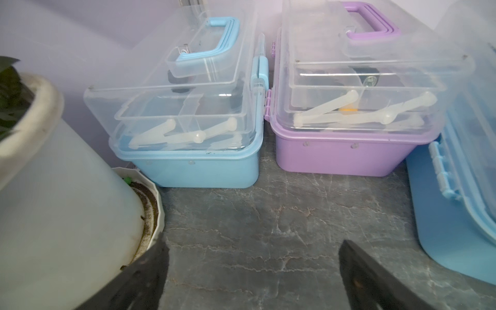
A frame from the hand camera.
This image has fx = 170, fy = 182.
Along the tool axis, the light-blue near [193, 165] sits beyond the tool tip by 9.7 cm.
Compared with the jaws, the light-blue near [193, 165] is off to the left.
